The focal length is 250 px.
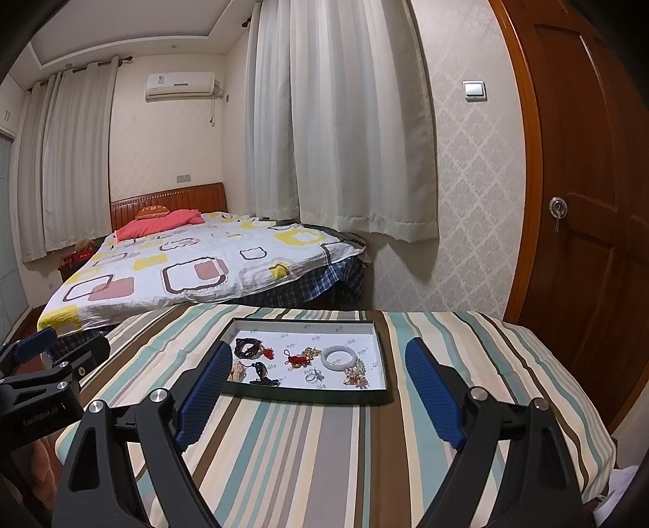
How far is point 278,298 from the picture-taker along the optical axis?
1.014m

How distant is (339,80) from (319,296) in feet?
3.360

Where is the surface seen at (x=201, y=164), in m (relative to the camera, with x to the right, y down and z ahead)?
(-1.358, -1.339, 2.486)

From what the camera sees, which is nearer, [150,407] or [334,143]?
[150,407]

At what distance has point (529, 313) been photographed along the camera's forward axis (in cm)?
63.9

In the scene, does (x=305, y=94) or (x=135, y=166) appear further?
(x=135, y=166)

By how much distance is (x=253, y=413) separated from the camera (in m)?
0.344

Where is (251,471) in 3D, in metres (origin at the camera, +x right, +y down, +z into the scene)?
(-0.086, 0.251, 0.244)

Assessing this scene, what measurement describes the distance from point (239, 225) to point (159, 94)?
2.022m

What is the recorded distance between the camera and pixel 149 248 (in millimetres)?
1264

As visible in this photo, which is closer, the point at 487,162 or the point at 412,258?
the point at 487,162

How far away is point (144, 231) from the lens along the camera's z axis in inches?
71.24

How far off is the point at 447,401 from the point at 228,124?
300.9cm

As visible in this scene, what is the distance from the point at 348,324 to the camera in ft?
1.775

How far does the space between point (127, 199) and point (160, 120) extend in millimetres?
966

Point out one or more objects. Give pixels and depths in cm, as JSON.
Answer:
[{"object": "tray", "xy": [304, 396], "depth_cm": 35.8}]

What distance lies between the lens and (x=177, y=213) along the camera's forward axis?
209.0 cm

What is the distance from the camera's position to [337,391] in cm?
34.8
